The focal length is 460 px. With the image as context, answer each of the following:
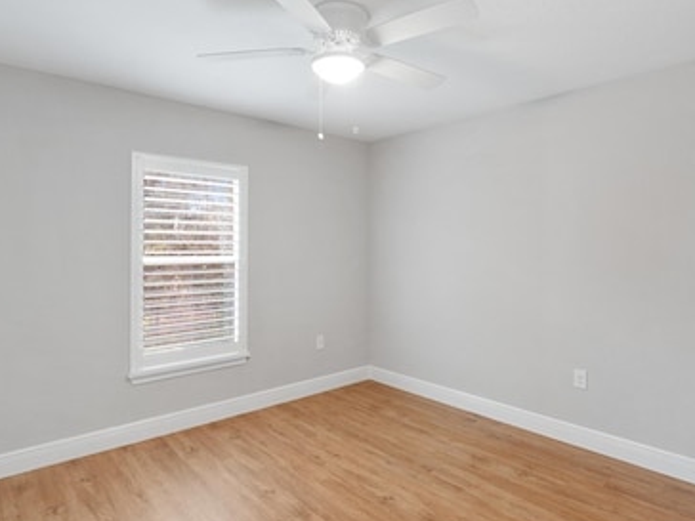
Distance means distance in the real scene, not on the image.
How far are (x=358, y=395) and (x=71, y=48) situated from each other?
3451 mm

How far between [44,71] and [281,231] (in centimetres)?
205

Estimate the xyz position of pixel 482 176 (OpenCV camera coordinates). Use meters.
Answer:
(1.12, -0.70, 3.84)

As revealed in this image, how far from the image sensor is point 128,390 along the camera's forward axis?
3.28 m

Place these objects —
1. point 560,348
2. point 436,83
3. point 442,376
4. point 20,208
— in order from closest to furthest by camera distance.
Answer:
point 436,83 → point 20,208 → point 560,348 → point 442,376

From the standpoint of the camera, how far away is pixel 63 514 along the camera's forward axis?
2416 millimetres

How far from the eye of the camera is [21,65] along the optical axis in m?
2.76

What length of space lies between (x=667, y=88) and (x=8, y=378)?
4.37 m

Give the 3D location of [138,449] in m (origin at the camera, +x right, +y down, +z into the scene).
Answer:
(-1.43, 1.29, 3.18)

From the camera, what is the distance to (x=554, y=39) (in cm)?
241

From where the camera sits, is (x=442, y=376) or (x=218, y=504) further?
(x=442, y=376)

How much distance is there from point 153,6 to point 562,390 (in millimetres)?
3454

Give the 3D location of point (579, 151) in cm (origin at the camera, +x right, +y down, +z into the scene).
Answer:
(162, -76, 322)

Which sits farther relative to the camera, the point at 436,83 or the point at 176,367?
the point at 176,367

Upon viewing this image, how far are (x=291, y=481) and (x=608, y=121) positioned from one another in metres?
3.07

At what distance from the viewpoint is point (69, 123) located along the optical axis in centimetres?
297

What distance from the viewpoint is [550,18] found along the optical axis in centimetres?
219

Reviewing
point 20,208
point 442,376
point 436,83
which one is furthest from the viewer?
point 442,376

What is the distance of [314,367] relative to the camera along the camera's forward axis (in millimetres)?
4423

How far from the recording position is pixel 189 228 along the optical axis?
3583 millimetres

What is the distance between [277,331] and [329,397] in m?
0.80

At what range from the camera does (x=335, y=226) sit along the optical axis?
455cm

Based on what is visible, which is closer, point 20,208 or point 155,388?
point 20,208
